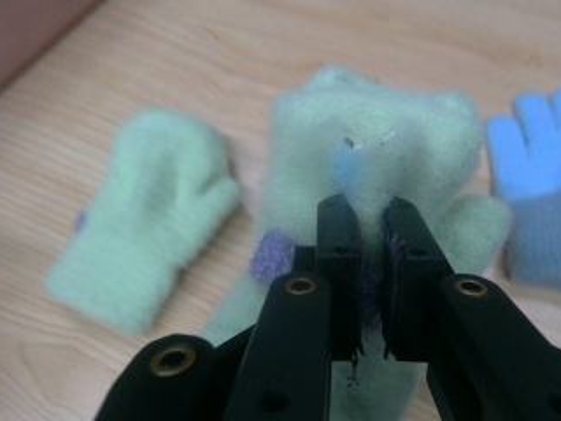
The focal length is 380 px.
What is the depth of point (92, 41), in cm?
27.5
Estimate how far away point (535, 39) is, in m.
0.265
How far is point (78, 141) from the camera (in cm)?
23.4
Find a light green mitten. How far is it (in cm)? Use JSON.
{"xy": [167, 197], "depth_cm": 19.2}
